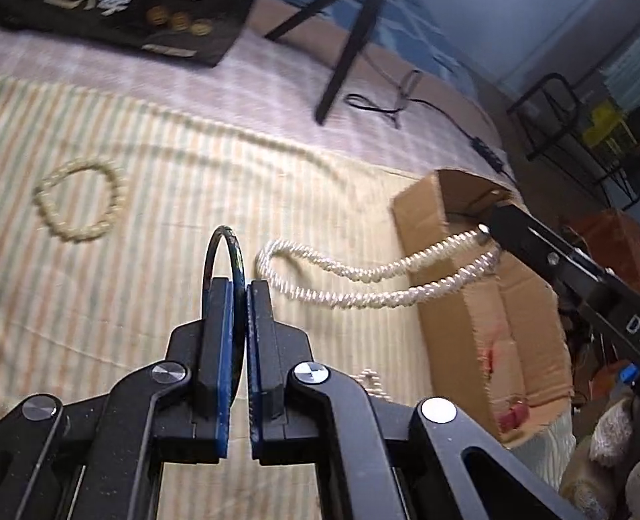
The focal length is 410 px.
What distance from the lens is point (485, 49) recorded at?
186.8cm

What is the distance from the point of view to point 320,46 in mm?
479

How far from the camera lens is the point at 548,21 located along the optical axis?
167.6cm

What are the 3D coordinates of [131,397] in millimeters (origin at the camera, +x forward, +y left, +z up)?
(71, 35, -28)

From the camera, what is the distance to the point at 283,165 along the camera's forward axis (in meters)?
0.343

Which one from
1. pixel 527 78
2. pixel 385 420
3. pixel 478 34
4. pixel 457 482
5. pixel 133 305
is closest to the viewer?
pixel 457 482

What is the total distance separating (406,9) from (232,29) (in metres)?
0.724

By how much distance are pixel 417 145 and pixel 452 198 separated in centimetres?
10.5

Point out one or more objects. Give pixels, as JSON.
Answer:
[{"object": "thin blue bangle", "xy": [220, 248]}, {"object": "open cardboard box", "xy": [472, 292]}, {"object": "pearl necklace", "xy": [374, 275]}, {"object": "cream bead bracelet", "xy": [81, 208]}]

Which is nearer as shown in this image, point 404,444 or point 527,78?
point 404,444

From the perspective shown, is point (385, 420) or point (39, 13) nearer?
point (385, 420)

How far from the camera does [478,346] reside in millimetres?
304

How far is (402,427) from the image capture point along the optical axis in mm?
79

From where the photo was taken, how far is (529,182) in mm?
1687

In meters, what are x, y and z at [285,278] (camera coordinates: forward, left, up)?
(0.302, 0.025, -0.013)

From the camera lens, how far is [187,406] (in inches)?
3.04

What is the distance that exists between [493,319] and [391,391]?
0.181 m

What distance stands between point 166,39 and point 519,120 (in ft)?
7.090
